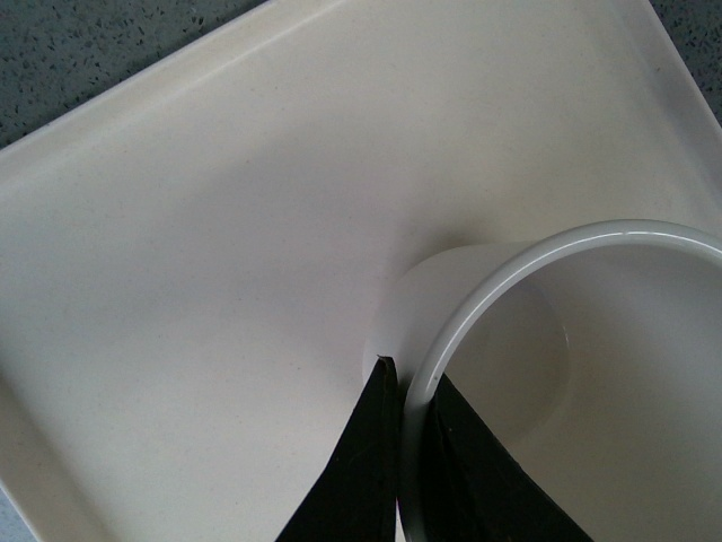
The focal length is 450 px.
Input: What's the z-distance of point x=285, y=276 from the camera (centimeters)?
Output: 17.0
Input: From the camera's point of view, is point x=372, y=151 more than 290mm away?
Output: No.
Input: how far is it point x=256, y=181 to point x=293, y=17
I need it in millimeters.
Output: 67
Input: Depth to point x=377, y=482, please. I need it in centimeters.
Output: 6.4
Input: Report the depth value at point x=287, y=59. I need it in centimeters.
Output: 17.4
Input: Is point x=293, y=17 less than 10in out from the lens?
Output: Yes.
